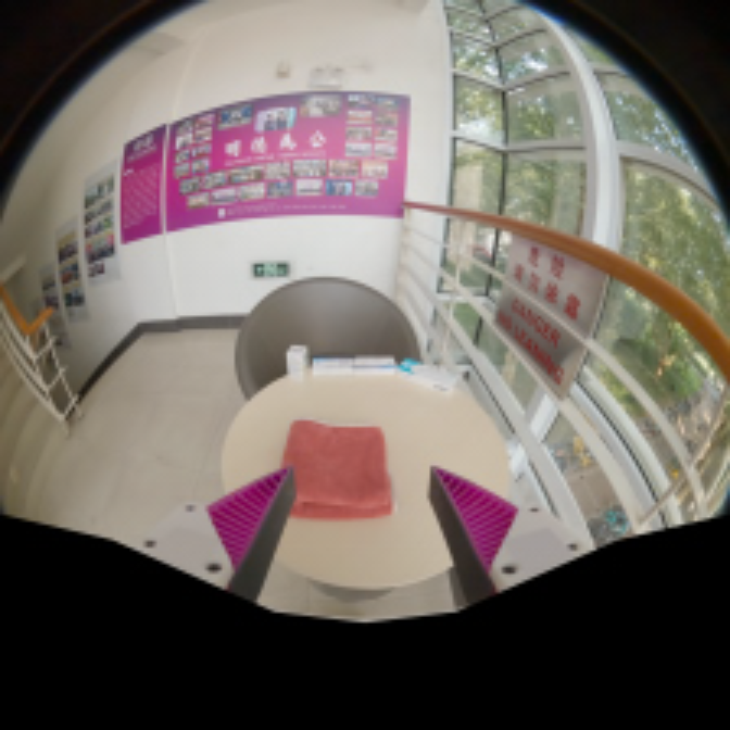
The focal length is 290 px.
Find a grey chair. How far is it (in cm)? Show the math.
Pixel: (324, 324)
Opposite edges: (236, 347), (398, 309)
Apparent size = √((398 - 236)² + (347 - 309)²) = 166 px
Actual size ≈ 75.3 cm
Depth = focal length · actual size / apparent size = 290 · 75.3 / 166 = 131.5 cm
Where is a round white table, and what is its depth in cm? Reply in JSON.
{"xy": [262, 425], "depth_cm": 57.7}
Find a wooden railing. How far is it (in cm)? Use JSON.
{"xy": [584, 249], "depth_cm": 40.6}
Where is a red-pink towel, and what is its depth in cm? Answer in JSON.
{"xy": [337, 470], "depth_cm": 45.3}
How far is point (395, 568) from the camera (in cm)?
34.2
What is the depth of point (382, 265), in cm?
241.8
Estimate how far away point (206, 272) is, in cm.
230.6
